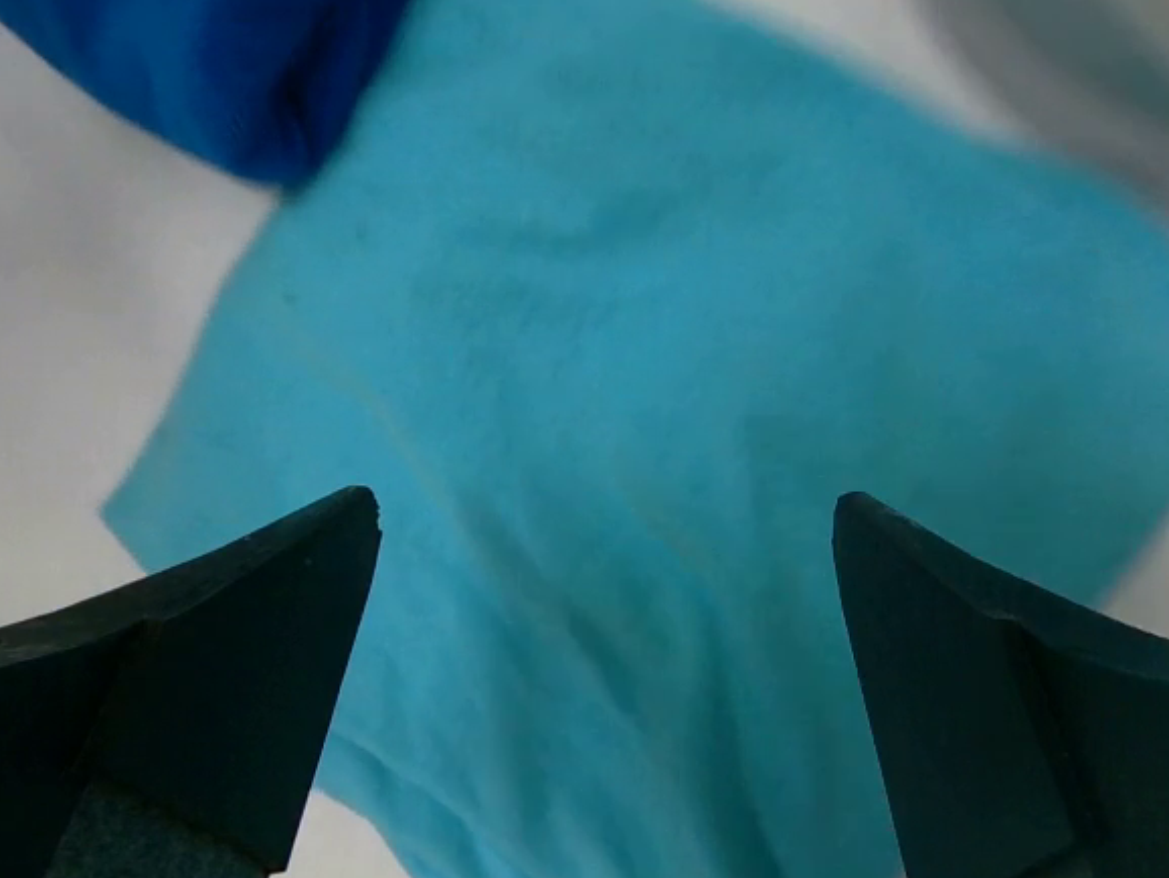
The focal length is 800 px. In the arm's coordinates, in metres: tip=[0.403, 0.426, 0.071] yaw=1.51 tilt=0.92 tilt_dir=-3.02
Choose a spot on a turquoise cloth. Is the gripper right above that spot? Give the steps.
Turquoise cloth: at (630, 284)
Where the gripper would land: (629, 496)
Error right in the picture ~ 0.001 m
Error up in the picture ~ 0.045 m
Picture right, in the arm's axes = (cos(yaw), sin(yaw)) = (cos(1.51), sin(1.51)) = (0.061, 0.998)
Picture up, in the arm's axes = (-sin(yaw), cos(yaw)) = (-0.998, 0.061)
Move = error right * picture right + error up * picture up = 0.001 * (0.061, 0.998) + 0.045 * (-0.998, 0.061) = (-0.045, 0.004) m
New position = tip + move = (0.403, 0.426) + (-0.045, 0.004) = (0.358, 0.430) m
Distance to move = sqrt((-0.045)**2 + 0.004**2) = 0.045 m
Lined up (within 0.02 m)? 0.045 >= 0.02, so no
